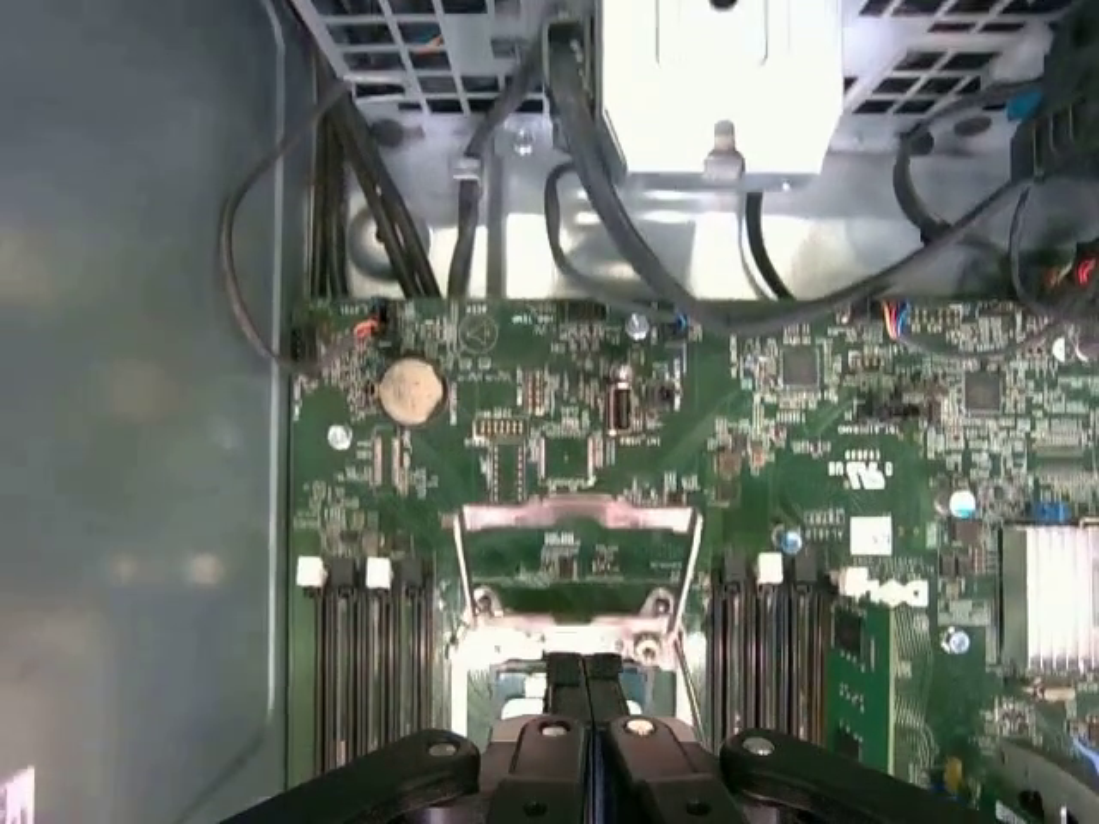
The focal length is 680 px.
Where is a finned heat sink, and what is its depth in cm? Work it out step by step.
Pixel: (1048, 593)
Endpoints: (1048, 526), (1048, 673)
Size in the image = 673 - 526 = 147 px
True size ≈ 4.6 cm
Depth = focal length * true size / size in the image = 680 * 4.6 / 147 = 21.3 cm
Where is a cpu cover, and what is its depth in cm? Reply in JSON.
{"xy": [577, 514], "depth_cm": 21.5}
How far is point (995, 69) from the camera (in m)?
0.193
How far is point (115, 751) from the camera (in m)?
0.136
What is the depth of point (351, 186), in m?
0.235
